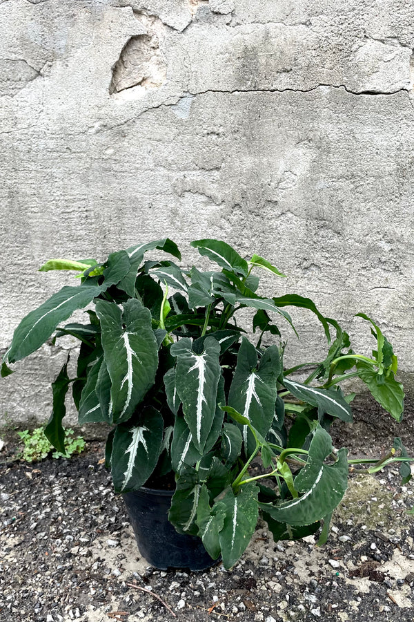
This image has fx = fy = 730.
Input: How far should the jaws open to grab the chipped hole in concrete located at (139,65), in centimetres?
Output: about 11.9 cm
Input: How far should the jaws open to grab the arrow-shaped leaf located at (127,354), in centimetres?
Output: about 8.8 cm
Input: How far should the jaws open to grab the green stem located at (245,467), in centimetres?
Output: about 0.7 cm
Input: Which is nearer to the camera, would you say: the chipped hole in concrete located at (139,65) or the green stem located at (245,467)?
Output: the green stem
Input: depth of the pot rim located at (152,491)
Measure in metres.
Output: about 1.352 m
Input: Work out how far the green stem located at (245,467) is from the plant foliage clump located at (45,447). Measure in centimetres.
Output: about 76.3 cm
